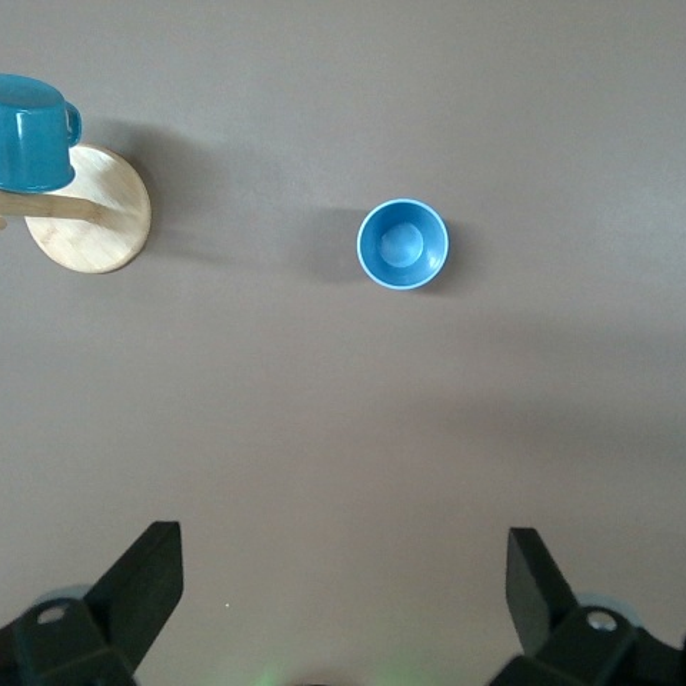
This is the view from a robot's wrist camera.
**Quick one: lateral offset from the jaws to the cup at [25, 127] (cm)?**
Estimate: 26.4 cm to the left.

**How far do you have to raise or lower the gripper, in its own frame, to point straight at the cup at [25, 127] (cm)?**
20.9 cm up.

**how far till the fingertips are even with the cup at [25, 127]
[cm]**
The cup at [25, 127]: 27.8 cm.

